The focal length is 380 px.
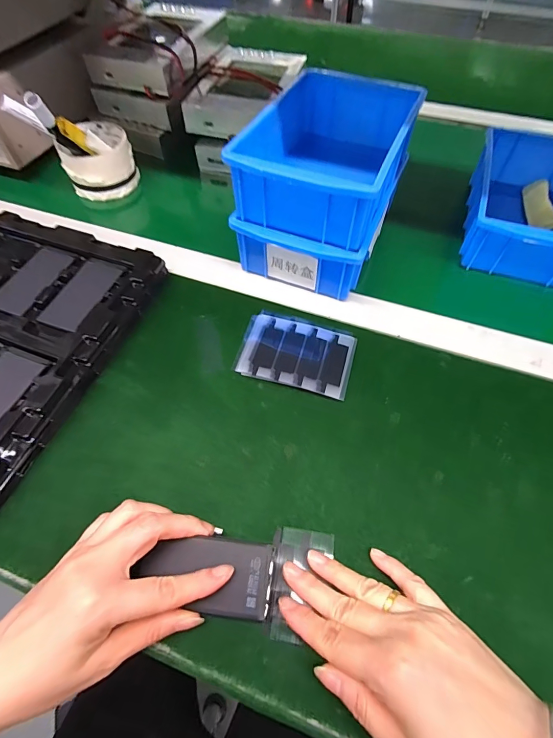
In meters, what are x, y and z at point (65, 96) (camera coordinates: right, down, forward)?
(-0.289, -0.373, 0.515)

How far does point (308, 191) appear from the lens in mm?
306

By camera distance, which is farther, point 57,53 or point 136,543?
point 57,53

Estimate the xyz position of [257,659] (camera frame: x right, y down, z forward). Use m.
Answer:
(-0.012, 0.181, 0.234)

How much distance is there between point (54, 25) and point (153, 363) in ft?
1.609

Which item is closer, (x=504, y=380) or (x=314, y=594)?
(x=314, y=594)

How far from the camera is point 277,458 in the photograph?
0.995ft

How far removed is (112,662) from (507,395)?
353mm

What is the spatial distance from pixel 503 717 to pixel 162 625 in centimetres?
18.2

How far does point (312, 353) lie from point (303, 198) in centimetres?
13.2

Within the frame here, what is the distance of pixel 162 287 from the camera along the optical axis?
1.279 feet

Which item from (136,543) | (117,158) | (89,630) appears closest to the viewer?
(89,630)

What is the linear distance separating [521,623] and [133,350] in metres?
0.366

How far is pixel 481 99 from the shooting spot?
67.1 cm

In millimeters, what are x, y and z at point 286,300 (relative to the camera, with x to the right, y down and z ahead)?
(11, -73, 401)

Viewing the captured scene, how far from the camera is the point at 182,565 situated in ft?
0.795

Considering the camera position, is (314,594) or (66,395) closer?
(314,594)

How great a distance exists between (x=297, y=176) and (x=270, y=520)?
267 millimetres

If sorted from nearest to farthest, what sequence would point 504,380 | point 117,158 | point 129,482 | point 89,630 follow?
1. point 89,630
2. point 129,482
3. point 504,380
4. point 117,158

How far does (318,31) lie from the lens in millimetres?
819

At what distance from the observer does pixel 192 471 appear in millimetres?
297

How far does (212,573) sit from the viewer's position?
0.239 m

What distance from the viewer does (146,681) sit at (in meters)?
0.405
